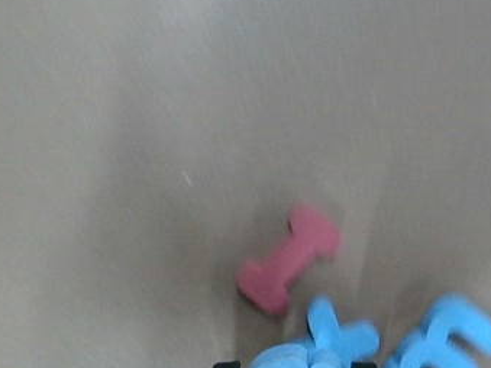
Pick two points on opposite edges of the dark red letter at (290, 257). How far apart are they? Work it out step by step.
True size ≈ 3.4 cm
Edges: (251, 302), (326, 217)
Apparent size = √((326 − 251)² + (302 − 217)²) = 113 px
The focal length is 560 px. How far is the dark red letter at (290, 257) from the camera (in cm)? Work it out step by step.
Depth = focal length × true size / apparent size = 560 × 3.4 / 113 = 16.8 cm
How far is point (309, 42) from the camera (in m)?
0.169
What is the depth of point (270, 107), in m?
0.169
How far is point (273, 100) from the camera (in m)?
0.169
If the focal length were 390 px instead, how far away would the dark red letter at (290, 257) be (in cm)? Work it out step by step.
Depth = focal length × true size / apparent size = 390 × 3.4 / 113 = 11.7 cm
